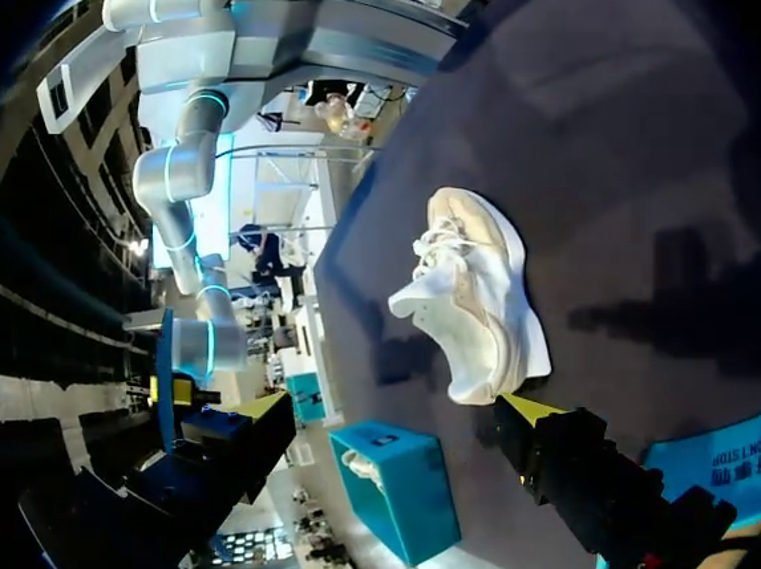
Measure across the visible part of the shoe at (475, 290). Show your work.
True span ≈ 14.7 cm
Edge pixels: (413, 322), (522, 267)
Span in the image = √((522 − 413)² + (322 − 267)²) = 122 px
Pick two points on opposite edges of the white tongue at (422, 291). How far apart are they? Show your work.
True span ≈ 7.9 cm
Edge pixels: (391, 311), (454, 273)
Span in the image = √((454 − 391)² + (311 − 273)²) = 74 px
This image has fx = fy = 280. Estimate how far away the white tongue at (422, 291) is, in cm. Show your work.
Depth = focal length × true span ÷ span in the image = 280 × 7.9 ÷ 74 = 29.9 cm
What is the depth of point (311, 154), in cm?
304.7
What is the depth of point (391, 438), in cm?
57.1
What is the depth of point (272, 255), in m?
3.718
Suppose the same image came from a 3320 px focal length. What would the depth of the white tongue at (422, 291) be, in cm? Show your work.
Depth = focal length × true span ÷ span in the image = 3320 × 7.9 ÷ 74 = 354.4 cm
